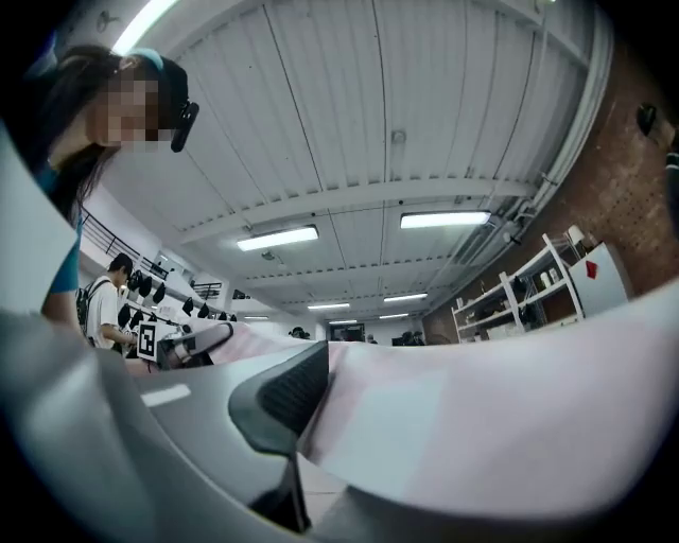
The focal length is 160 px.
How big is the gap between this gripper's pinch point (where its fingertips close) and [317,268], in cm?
322.7

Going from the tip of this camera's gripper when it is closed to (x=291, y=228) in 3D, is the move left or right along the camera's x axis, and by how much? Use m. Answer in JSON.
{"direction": "left", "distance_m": 0.552}

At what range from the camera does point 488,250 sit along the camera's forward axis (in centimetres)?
232.3

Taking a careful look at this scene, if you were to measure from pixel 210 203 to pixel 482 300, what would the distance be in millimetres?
4709

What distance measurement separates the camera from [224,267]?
3065 millimetres

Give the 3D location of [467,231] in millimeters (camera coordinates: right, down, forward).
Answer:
(2137, -557, 2228)

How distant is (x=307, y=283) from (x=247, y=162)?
2.936 meters

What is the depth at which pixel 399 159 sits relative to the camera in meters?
1.409

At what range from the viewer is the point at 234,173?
4.718 feet

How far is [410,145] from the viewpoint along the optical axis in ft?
4.171

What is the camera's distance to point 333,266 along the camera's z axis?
3.244 m

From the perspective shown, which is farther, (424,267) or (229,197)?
(424,267)

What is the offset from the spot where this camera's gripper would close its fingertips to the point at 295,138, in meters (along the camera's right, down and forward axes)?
(-0.390, -1.210, 1.106)

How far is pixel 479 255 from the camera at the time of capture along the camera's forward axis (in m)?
2.446

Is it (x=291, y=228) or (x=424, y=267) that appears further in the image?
(x=424, y=267)

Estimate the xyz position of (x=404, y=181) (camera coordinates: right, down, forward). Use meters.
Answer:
(0.736, -0.934, 1.607)

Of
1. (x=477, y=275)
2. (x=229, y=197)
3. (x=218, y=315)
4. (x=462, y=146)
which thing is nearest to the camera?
(x=462, y=146)

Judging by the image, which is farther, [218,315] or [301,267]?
[301,267]

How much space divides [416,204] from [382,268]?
164.6 centimetres

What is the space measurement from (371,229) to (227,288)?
10.471 ft

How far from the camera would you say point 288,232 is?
1.795 meters

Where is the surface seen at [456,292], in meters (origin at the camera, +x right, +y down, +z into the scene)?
(3.298, 0.761, 3.878)

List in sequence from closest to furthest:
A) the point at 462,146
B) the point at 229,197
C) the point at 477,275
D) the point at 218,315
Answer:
the point at 462,146 → the point at 229,197 → the point at 218,315 → the point at 477,275

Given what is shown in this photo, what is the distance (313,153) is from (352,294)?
381.2 centimetres

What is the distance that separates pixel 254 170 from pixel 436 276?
3.985m

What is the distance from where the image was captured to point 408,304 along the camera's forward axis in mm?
4524

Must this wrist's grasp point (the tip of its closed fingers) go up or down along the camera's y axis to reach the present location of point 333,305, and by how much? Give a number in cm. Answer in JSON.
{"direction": "down", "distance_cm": 103.5}
